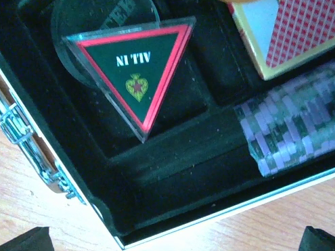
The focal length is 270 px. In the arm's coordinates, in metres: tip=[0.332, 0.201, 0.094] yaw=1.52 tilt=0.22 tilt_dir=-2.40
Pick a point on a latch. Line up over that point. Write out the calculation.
Latch: pixel (15, 128)
Going straight down, the gripper lands at: (196, 168)
Offset right in the image ≈ -0.116 m
Offset up in the image ≈ 0.022 m
Image right, in the arm's axes = (cos(yaw), sin(yaw)) = (cos(1.52), sin(1.52)) = (0.051, 0.999)
Image up, in the arm's axes = (-sin(yaw), cos(yaw)) = (-0.999, 0.051)
Move = offset right × image right + offset up × image up = -0.116 × (0.051, 0.999) + 0.022 × (-0.999, 0.051) = (-0.028, -0.115) m
New position = tip + move = (0.332, 0.201) + (-0.028, -0.115) = (0.304, 0.086) m
Length of the move = √((-0.028)² + (-0.115)²) = 0.118 m
Lined up already (within 0.02 m)? 0.118 ≥ 0.02, so no
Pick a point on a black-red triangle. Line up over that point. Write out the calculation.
Black-red triangle: pixel (136, 60)
Going straight down, the gripper lands at: (196, 168)
Offset right in the image ≈ -0.032 m
Offset up in the image ≈ 0.062 m
Image right, in the arm's axes = (cos(yaw), sin(yaw)) = (cos(1.52), sin(1.52)) = (0.051, 0.999)
Image up, in the arm's axes = (-sin(yaw), cos(yaw)) = (-0.999, 0.051)
Move = offset right × image right + offset up × image up = -0.032 × (0.051, 0.999) + 0.062 × (-0.999, 0.051) = (-0.064, -0.029) m
New position = tip + move = (0.332, 0.201) + (-0.064, -0.029) = (0.268, 0.172) m
Length of the move = √((-0.064)² + (-0.029)²) = 0.070 m
Lined up already (within 0.02 m)? 0.070 ≥ 0.02, so no
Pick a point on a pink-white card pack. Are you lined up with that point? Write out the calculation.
Pink-white card pack: pixel (309, 26)
Going straight down, the gripper lands at: (196, 168)
Offset right in the image ≈ 0.050 m
Offset up in the image ≈ 0.078 m
Image right, in the arm's axes = (cos(yaw), sin(yaw)) = (cos(1.52), sin(1.52)) = (0.051, 0.999)
Image up, in the arm's axes = (-sin(yaw), cos(yaw)) = (-0.999, 0.051)
Move = offset right × image right + offset up × image up = 0.050 × (0.051, 0.999) + 0.078 × (-0.999, 0.051) = (-0.075, 0.054) m
New position = tip + move = (0.332, 0.201) + (-0.075, 0.054) = (0.257, 0.255) m
Length of the move = √((-0.075)² + 0.054²) = 0.092 m
Lined up (within 0.02 m)? 0.092 ≥ 0.02, so no
